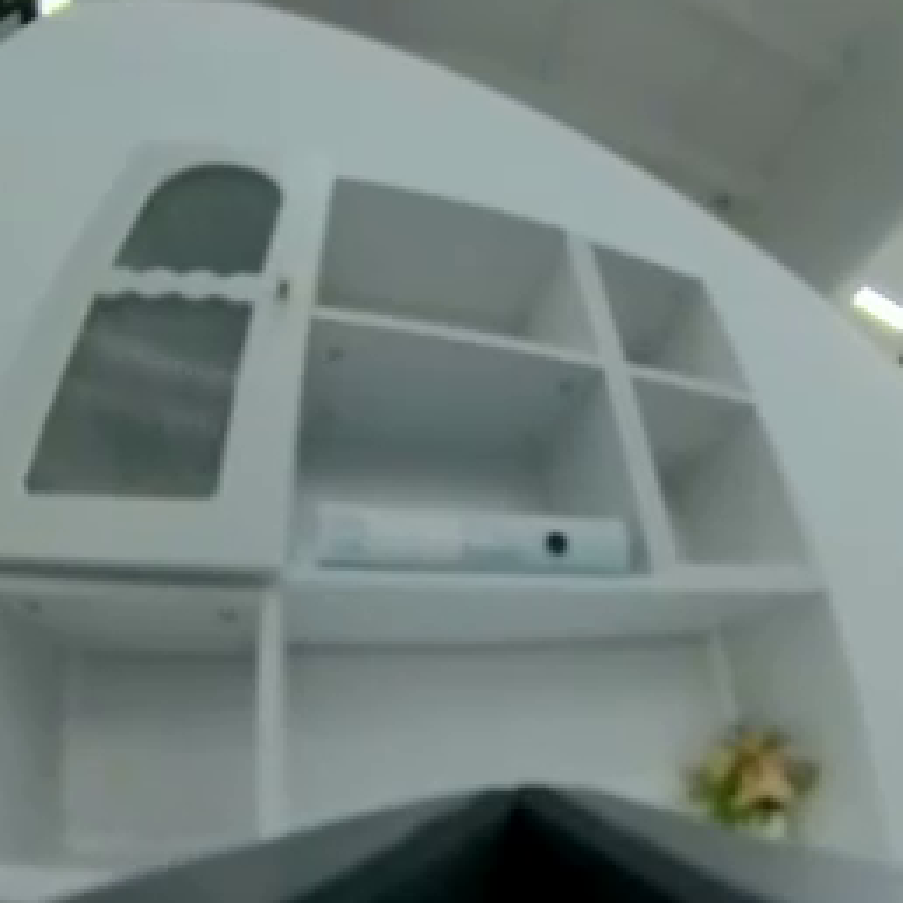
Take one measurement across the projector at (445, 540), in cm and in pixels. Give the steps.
Physical size ≈ 32.7 cm
Edges: (309, 534), (631, 549)
Size in the image = √((631 - 309)² + (549 - 534)²) = 322 px
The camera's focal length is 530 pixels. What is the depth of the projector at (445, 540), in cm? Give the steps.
Depth = focal length · physical size / size in the image = 530 · 32.7 / 322 = 53.8 cm
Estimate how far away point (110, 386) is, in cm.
43.5
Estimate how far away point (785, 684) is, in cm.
73.8
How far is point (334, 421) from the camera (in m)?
0.740
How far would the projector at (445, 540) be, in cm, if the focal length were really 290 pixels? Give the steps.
Depth = focal length · physical size / size in the image = 290 · 32.7 / 322 = 29.5 cm
